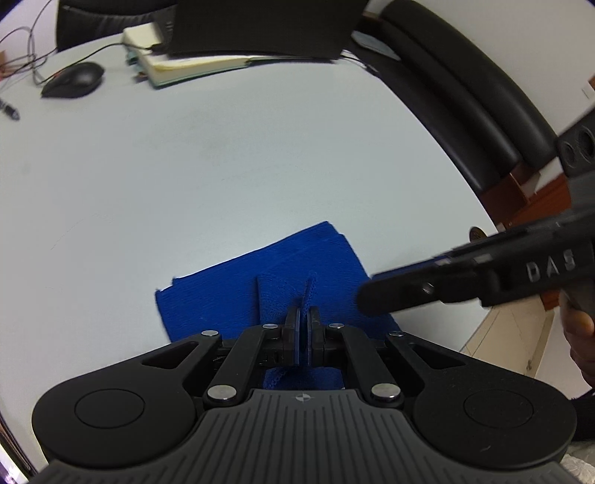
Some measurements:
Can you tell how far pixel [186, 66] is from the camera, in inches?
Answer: 10.7 in, roughly.
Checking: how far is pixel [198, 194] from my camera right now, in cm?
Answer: 23.3 cm, roughly.
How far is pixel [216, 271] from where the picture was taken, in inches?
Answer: That's 8.1 in.
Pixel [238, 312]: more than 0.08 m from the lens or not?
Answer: yep
